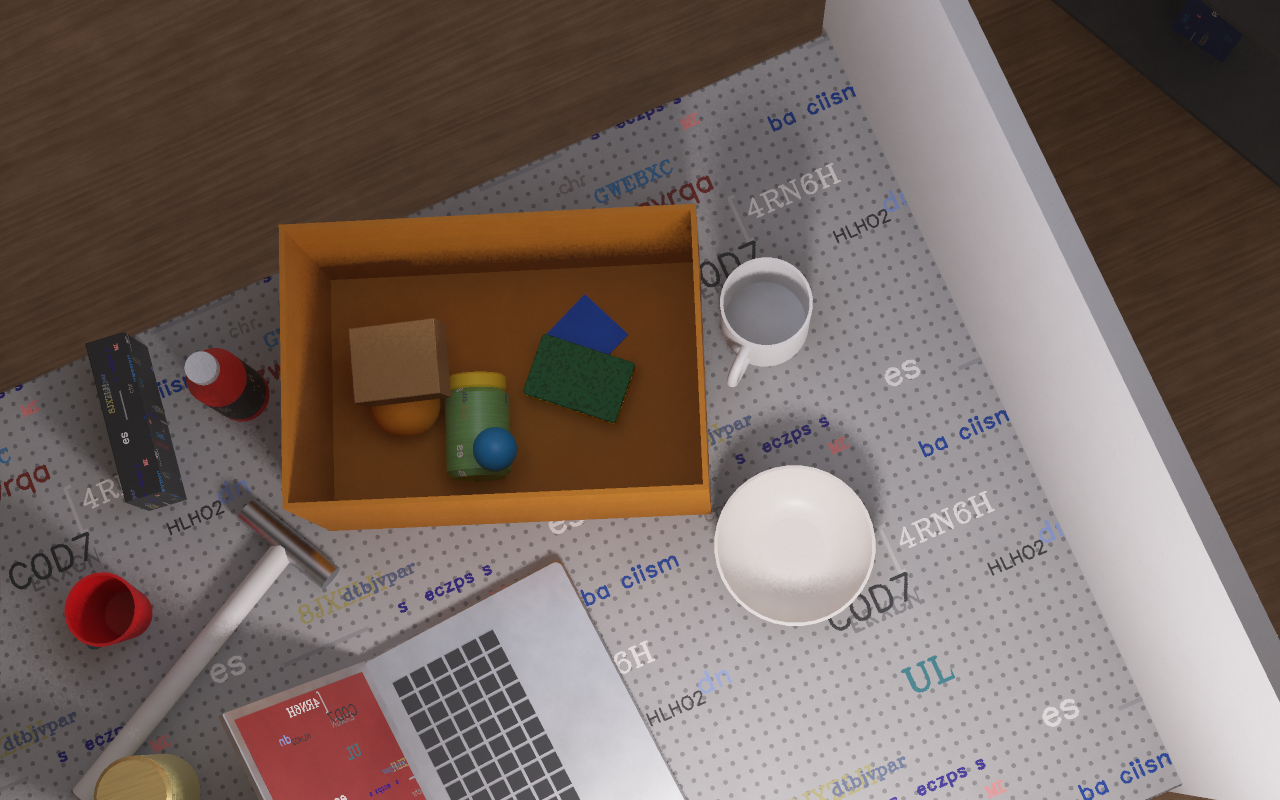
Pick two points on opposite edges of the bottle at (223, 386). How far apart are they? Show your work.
Physical span: about 5.4 cm
Opposite edges: (210, 407), (241, 360)
Span in the image = sqrt((241 - 210)^2 + (407 - 360)^2) = 56 px
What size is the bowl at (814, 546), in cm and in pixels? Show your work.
Physical span: about 15.5 cm
Opposite edges: (714, 546), (874, 546)
Span in the image = 874 - 714 = 160 px
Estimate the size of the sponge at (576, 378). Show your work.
Physical span: about 9.8 cm
Opposite edges: (532, 364), (626, 395)
Span in the image = sqrt((626 - 532)^2 + (395 - 364)^2) = 99 px
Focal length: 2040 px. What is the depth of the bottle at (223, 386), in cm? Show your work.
Depth = focal length * physical span / span in the image = 2040 * 5.4 / 56 = 196.7 cm
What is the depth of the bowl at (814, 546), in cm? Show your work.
Depth = focal length * physical span / span in the image = 2040 * 15.5 / 160 = 197.6 cm
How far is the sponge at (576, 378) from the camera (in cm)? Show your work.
Depth = focal length * physical span / span in the image = 2040 * 9.8 / 99 = 201.9 cm
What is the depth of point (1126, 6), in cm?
274.0
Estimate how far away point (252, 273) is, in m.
2.75
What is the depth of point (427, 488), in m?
2.03
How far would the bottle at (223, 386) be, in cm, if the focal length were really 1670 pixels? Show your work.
Depth = focal length * physical span / span in the image = 1670 * 5.4 / 56 = 161.0 cm
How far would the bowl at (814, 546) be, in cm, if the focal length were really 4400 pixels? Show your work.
Depth = focal length * physical span / span in the image = 4400 * 15.5 / 160 = 426.2 cm
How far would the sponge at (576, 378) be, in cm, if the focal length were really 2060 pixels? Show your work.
Depth = focal length * physical span / span in the image = 2060 * 9.8 / 99 = 203.9 cm
